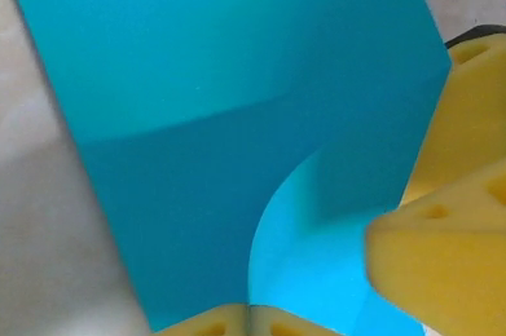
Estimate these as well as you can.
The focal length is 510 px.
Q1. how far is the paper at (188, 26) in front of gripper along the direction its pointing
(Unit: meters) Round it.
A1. ~0.05m

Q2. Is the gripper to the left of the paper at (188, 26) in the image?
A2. nope

